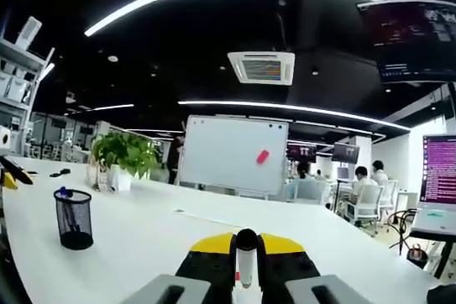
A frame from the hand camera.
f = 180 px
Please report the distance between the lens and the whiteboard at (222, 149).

The distance between the lens and the whiteboard at (222, 149) is 150.7cm.

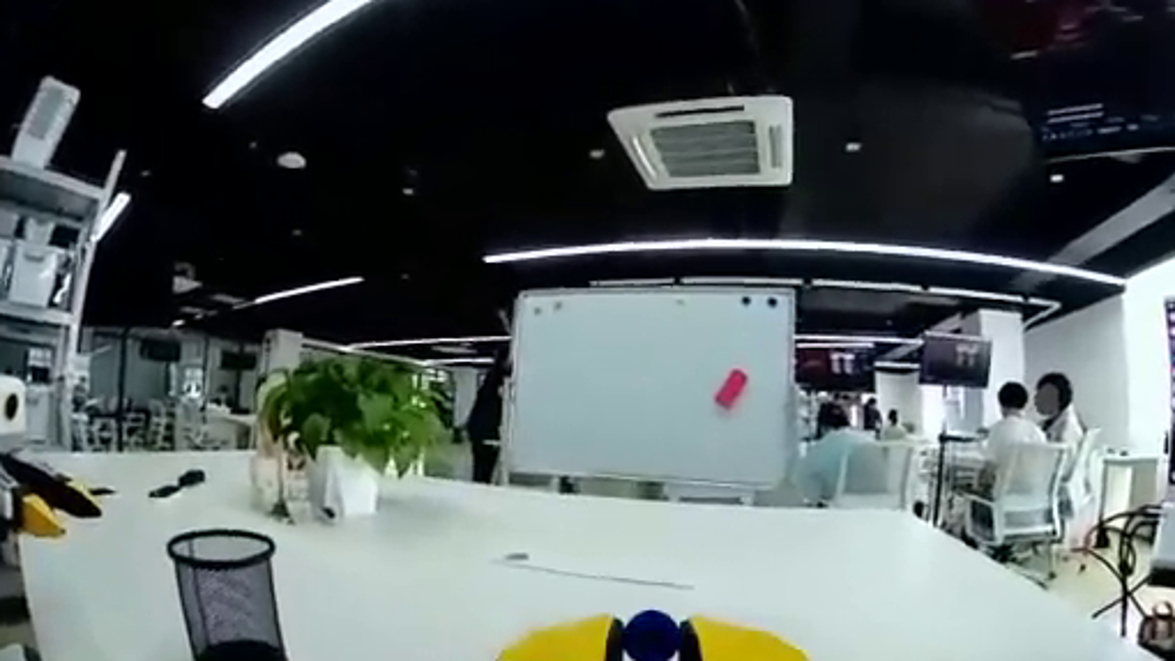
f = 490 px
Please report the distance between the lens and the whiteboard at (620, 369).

The distance between the lens and the whiteboard at (620, 369) is 150.8cm.

